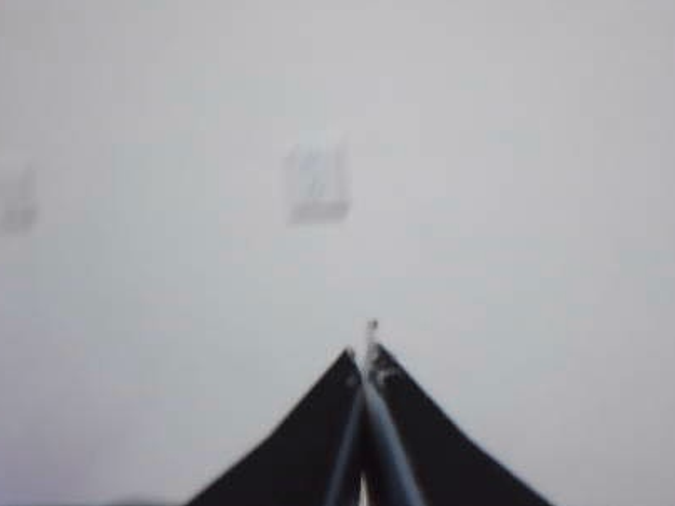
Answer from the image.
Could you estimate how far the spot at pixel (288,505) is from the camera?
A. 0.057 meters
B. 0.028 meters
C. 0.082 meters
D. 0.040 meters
C. 0.082 meters
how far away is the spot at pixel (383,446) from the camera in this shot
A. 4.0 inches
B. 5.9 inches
A. 4.0 inches
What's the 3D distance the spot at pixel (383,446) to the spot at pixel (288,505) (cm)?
2.3 centimeters.
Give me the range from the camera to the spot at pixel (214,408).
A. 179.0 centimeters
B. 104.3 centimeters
B. 104.3 centimeters
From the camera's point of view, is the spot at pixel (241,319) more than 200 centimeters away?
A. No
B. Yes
A. No
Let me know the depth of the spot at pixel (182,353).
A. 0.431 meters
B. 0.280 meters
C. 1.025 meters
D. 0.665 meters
C. 1.025 meters
